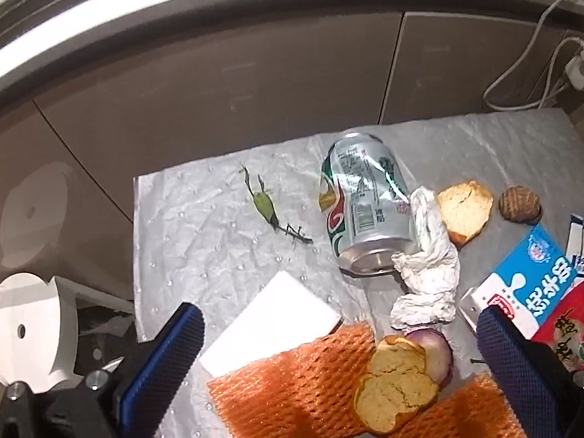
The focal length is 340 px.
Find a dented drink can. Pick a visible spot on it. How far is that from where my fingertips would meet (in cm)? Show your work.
Where the fingertips would meet: pixel (339, 306), depth ≈ 13.1 cm
Dented drink can: pixel (362, 189), depth ≈ 26.7 cm
Ahead = object depth - fingertip depth = 26.7 - 13.1 = 13.6 cm
Right of the fingertips ≈ 1.8 cm
Down from the fingertips ≈ -5.8 cm
Total distance = √(ahead² + right² + down²) = √(13.6² + 1.8² + (-5.8)²) = 14.9 cm
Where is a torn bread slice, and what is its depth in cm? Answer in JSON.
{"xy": [395, 389], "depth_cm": 22.7}
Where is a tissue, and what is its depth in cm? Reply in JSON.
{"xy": [429, 271], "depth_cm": 25.6}
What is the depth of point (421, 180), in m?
0.333
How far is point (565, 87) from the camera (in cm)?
45.5
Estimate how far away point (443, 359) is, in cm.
22.9
